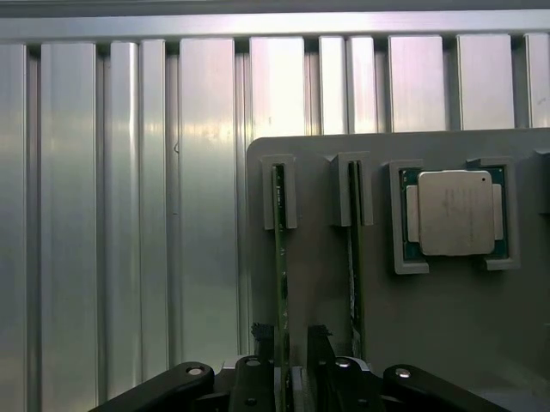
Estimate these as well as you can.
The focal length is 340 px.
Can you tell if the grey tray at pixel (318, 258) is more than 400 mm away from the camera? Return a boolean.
False
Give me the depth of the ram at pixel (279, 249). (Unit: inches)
About 6.4 in.
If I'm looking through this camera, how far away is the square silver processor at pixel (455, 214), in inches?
About 6.6 in.
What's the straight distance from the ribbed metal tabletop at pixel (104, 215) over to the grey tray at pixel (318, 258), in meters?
About 0.123 m.
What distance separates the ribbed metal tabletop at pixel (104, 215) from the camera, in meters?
About 0.192 m.
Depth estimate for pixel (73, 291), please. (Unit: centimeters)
About 18.9 cm.
